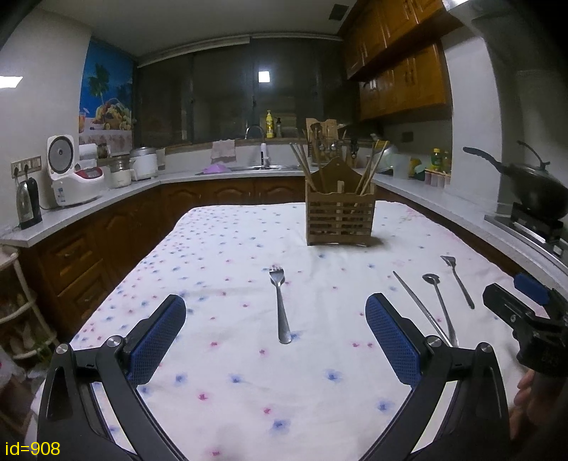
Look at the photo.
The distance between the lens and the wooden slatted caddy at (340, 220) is 0.44m.
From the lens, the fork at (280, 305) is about 0.29m away.
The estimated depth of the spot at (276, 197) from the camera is 1.46m.
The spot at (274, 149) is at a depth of 1.85m.
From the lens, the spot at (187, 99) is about 1.84m away.
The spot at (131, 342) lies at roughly 0.06m from the camera.
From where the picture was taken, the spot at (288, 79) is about 1.78m away.
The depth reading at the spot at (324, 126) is 1.62m.
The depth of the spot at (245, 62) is 1.71m.
